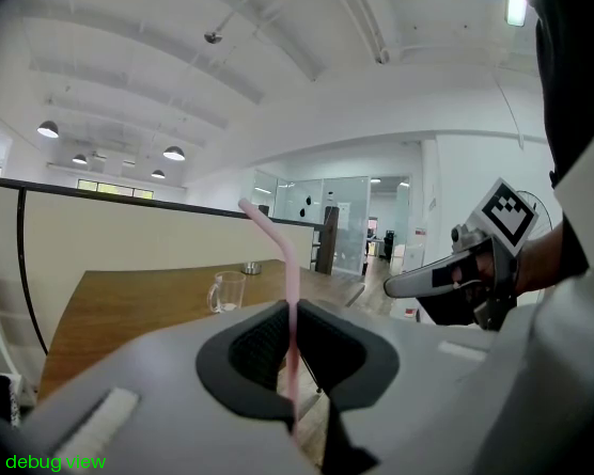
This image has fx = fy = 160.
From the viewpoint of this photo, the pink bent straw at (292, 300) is 0.10m away.
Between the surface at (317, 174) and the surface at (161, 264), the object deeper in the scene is the surface at (317, 174).
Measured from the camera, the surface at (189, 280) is 0.54m away.
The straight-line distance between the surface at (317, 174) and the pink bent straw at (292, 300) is 4.62m.
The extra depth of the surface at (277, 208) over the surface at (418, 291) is 4.59m.
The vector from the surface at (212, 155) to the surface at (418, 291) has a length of 5.30m.
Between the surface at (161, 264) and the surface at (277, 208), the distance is 4.29m.
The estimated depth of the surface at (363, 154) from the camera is 3.58m.
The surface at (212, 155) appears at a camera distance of 4.04m.
